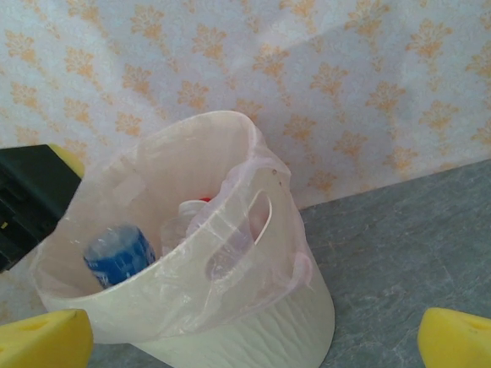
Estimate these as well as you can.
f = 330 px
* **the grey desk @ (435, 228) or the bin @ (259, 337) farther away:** The grey desk.
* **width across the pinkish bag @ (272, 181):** 0.234 meters.
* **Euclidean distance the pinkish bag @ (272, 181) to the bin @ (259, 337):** 0.151 meters.
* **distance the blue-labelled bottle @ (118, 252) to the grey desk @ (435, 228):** 0.441 meters.
